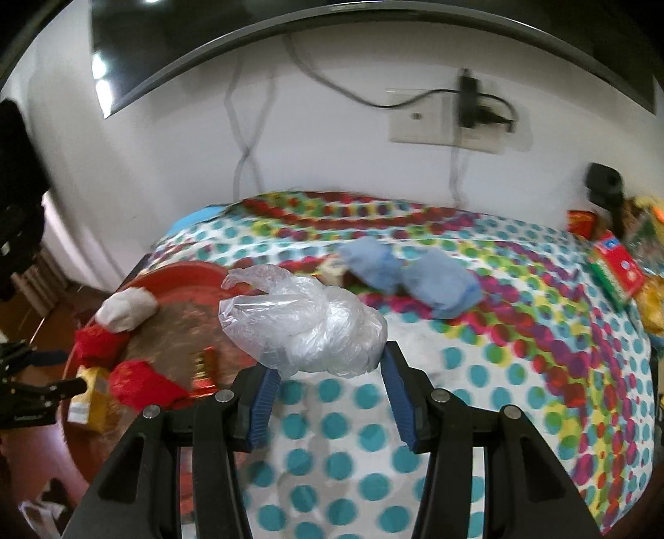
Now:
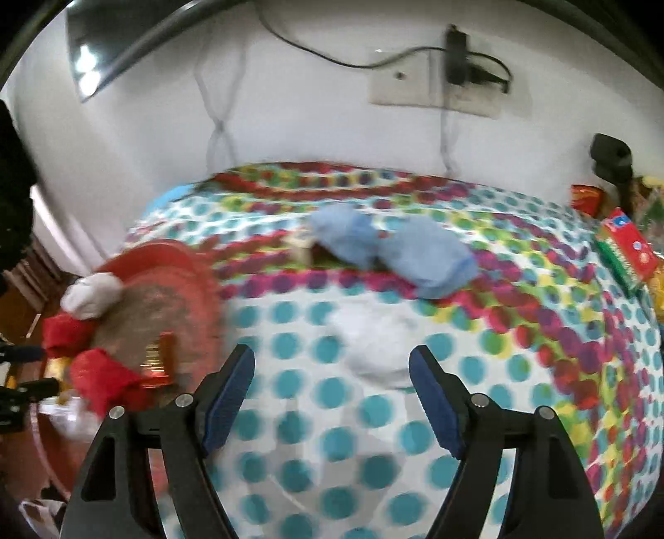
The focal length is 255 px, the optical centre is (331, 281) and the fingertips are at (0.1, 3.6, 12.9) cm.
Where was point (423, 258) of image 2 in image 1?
[437, 284]
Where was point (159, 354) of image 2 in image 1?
[204, 367]
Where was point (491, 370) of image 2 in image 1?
[493, 376]
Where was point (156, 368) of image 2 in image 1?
[204, 380]
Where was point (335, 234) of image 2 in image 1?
[366, 265]
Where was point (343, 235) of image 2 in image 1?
[373, 267]
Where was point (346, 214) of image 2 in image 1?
[375, 249]
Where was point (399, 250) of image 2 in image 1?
[418, 277]
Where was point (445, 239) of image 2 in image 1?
[455, 267]
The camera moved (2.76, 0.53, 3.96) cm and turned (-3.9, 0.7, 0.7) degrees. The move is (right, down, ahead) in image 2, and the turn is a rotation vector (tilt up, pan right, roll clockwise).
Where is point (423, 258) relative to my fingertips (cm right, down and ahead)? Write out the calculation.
Same point in image 1: (437, 284)
Lens distortion: too large to triangulate
Depth ≈ 19.8 cm
Right of the camera ≈ 7.4 cm
Down from the camera ≈ -1.9 cm
Offset = (right, down, depth) − fingertips = (7.4, -1.9, 19.8) − (0.1, 3.6, 12.9) = (7.3, -5.5, 6.9) cm
Between the fingers? no
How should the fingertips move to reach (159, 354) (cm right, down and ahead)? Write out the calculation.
Same point in image 1: (204, 367)
Lens distortion: too large to triangulate
Depth ≈ 17.8 cm
Right of the camera ≈ -15.0 cm
Down from the camera ≈ 6.3 cm
Offset = (right, down, depth) − fingertips = (-15.0, 6.3, 17.8) − (0.1, 3.6, 12.9) = (-15.1, 2.7, 4.9) cm
Between the fingers? no
